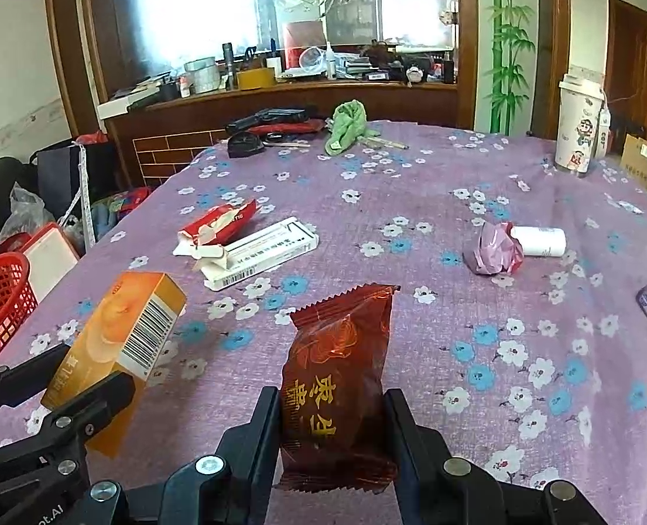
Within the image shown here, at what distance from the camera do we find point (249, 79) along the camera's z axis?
890mm

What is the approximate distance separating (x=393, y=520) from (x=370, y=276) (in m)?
0.209

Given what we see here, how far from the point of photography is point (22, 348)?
25.9 centimetres

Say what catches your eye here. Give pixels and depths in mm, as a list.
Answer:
- dark red wrapper (336, 369): 102 mm

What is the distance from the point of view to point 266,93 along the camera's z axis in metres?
0.899

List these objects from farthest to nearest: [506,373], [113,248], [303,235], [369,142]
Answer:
[369,142], [113,248], [303,235], [506,373]

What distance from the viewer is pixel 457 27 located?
2.509ft

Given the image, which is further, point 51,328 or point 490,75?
point 490,75

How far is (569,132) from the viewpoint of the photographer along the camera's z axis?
1.658 feet

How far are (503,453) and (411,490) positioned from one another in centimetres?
14.9

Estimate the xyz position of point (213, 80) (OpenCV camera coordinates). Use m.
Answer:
(-0.349, -0.591, 1.011)

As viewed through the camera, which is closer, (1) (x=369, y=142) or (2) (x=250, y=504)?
(2) (x=250, y=504)

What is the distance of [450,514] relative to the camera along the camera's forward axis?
0.189 feet

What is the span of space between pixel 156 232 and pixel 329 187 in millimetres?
235

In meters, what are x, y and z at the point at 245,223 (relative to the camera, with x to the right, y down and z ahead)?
(-0.090, -0.046, 0.410)

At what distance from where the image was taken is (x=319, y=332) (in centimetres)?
11.6

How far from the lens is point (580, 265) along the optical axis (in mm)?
305

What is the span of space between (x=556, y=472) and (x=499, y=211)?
338 millimetres
